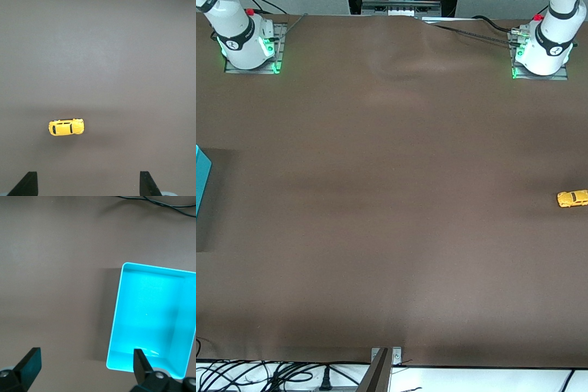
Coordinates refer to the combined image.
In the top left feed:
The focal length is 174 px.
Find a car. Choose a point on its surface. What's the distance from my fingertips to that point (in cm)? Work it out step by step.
Where the fingertips would meet: at (89, 174), depth ≈ 16.4 cm
Car: at (66, 126), depth ≈ 50.6 cm
Ahead = object depth - fingertip depth = 50.6 - 16.4 = 34.2 cm
Right of the fingertips ≈ -8.8 cm
Down from the fingertips ≈ -1.1 cm
Total distance = sqrt(ahead^2 + right^2 + down^2) = sqrt(34.2^2 + (-8.8)^2 + (-1.1)^2) = 35.3 cm
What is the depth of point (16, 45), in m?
0.489
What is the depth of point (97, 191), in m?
0.595
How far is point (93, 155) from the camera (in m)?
0.570
